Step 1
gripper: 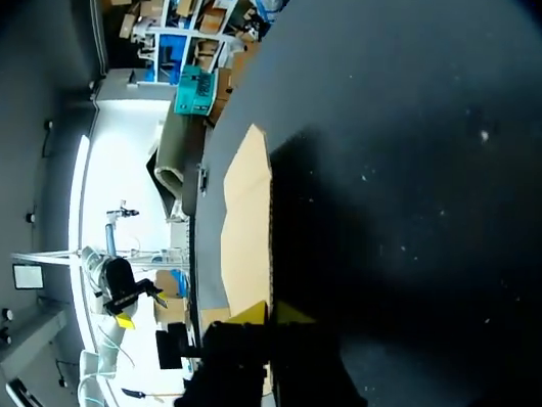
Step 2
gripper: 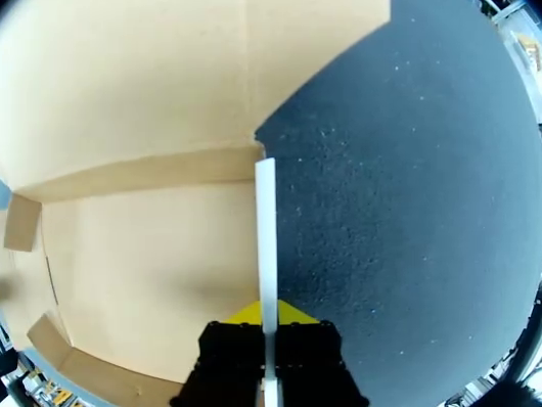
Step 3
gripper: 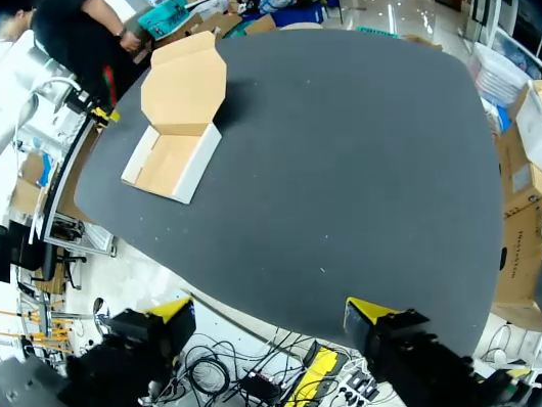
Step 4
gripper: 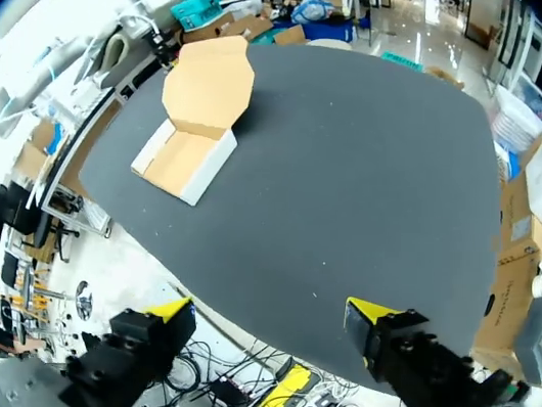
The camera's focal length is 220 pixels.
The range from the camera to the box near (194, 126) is 0.4 metres.
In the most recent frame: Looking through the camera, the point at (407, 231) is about 0.3 metres away.
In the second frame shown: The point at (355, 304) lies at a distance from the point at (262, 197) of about 0.1 metres.
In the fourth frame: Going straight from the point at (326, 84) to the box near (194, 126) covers 0.3 metres.
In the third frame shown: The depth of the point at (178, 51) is 0.3 metres.
